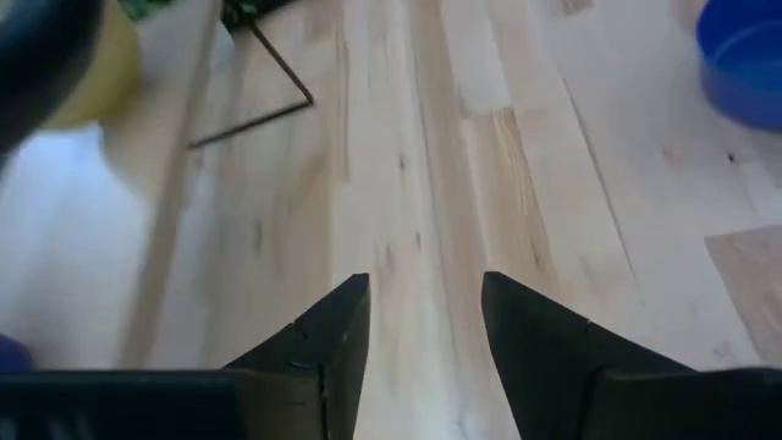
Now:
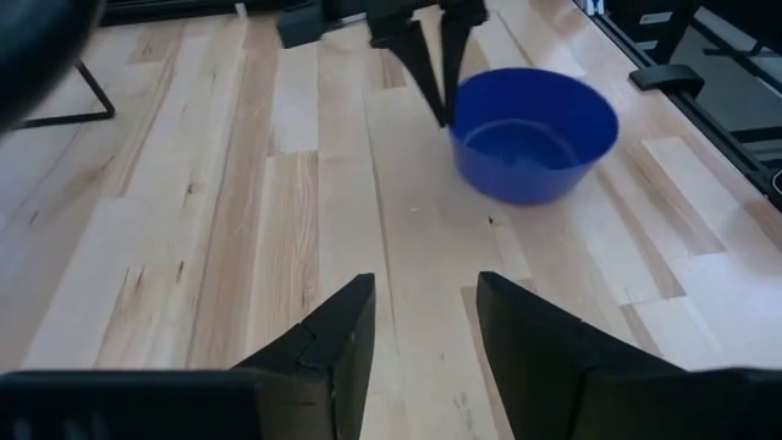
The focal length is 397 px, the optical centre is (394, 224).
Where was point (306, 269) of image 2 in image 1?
[531, 230]
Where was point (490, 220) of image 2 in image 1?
[730, 157]
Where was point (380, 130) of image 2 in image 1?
[574, 67]
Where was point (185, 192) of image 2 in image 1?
[398, 168]
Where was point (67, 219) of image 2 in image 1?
[314, 204]
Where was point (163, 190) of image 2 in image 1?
[378, 167]
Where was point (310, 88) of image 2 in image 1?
[484, 33]
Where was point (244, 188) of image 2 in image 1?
[451, 156]
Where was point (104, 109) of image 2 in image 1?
[304, 95]
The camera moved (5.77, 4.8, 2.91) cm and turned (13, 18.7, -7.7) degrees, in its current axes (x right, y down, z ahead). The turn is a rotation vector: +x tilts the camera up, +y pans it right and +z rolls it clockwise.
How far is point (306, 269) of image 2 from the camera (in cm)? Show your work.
Same point in image 1: (531, 230)
Lens distortion: small
Without the rotation = (531, 230) rotated by (-13, -18.7, 7.7) degrees = (390, 329)
Disparity in x = 390 − 306 = 84 px
Pixels from centre = 390 − 394 = -4 px
Depth = (focal length × move right − pixels from centre × move ahead) / disparity = (397 × 5.77 − (-4) × 2.91) / 84 = (2290.69 − (-11.64)) / 84 = 2302.33 / 84 = 27.4 cm
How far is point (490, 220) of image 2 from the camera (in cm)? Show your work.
Same point in image 1: (730, 157)
Lens distortion: small
Without the rotation = (730, 157) rotated by (-13, -18.7, 7.7) degrees = (550, 282)
Disparity in y = 282 − 220 = 62 px
Pixels from centre = 282 − 224 = 58 px
Depth = (focal length × move down − pixels from centre × move ahead) / disparity = (397 × 4.8 − 58 × 2.91) / 62 = (1905.6 − 168.78) / 62 = 1736.82 / 62 = 28.0 cm
